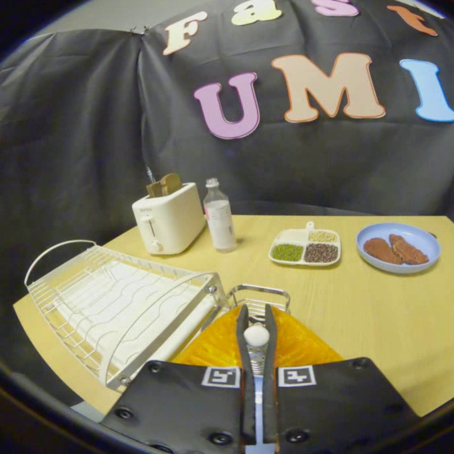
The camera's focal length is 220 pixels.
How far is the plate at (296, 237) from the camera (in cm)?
52.7
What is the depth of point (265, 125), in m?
0.74
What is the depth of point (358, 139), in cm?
63.5
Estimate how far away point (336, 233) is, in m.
0.52
